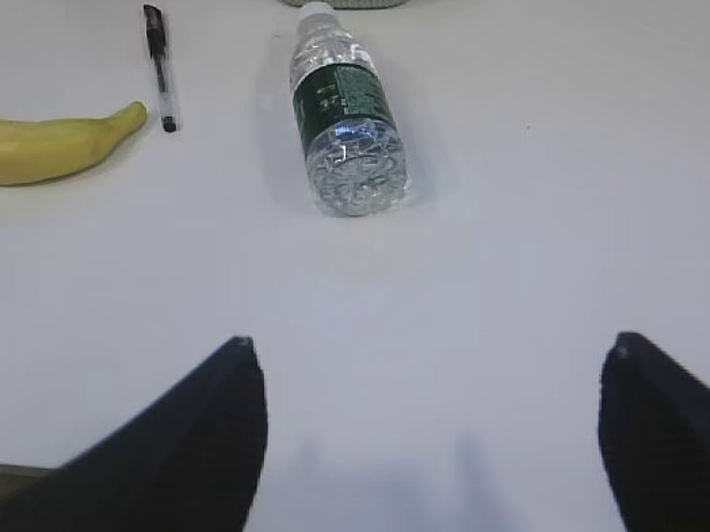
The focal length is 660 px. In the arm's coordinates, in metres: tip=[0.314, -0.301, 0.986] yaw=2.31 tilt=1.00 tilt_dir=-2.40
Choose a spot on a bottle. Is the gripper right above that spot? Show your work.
Bottle: pixel (354, 148)
Going straight down, the gripper lands at: (431, 531)
Offset right in the image ~ -0.040 m
Offset up in the image ~ 0.195 m
Image right, in the arm's axes = (cos(yaw), sin(yaw)) = (cos(2.31), sin(2.31)) = (-0.674, 0.739)
Image up, in the arm's axes = (-sin(yaw), cos(yaw)) = (-0.739, -0.674)
Move = offset right * image right + offset up * image up = -0.040 * (-0.674, 0.739) + 0.195 * (-0.739, -0.674) = (-0.117, -0.161) m
New position = tip + move = (0.314, -0.301) + (-0.117, -0.161) = (0.197, -0.462) m
Distance to move = sqrt((-0.117)**2 + (-0.161)**2) = 0.199 m
Lined up (within 0.02 m)? 0.199 >= 0.02, so no
